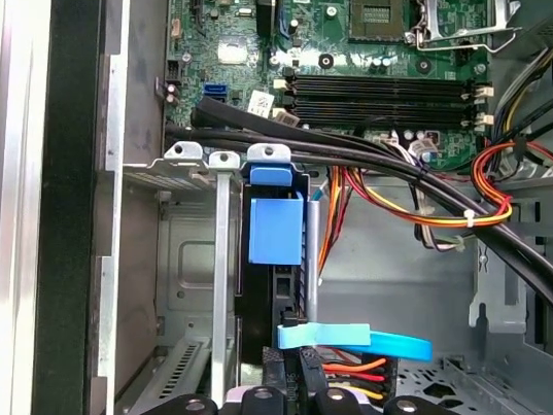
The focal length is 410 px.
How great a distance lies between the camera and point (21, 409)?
31.2 centimetres

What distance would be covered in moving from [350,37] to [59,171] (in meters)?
0.241

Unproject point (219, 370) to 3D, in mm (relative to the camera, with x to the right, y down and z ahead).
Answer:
(-22, 64, 161)

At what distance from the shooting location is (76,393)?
0.141m

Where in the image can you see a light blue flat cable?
(380, 340)

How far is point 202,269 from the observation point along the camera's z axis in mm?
313

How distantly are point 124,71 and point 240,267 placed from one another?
0.090 m

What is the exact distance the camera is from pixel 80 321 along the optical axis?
14.2 cm

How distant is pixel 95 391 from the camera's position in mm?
147

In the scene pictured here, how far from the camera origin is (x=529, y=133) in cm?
30.9

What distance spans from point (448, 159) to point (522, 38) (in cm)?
9.8

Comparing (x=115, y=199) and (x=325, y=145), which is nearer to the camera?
(x=115, y=199)

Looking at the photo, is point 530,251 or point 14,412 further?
point 14,412

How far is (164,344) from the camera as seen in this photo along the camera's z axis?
30.4cm

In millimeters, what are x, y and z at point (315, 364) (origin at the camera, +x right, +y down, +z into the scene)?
(13, 53, 138)

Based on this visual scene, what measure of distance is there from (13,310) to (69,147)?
0.238 metres

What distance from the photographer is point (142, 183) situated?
255mm

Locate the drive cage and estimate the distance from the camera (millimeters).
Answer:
(180, 261), 312 millimeters

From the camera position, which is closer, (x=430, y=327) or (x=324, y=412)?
(x=324, y=412)
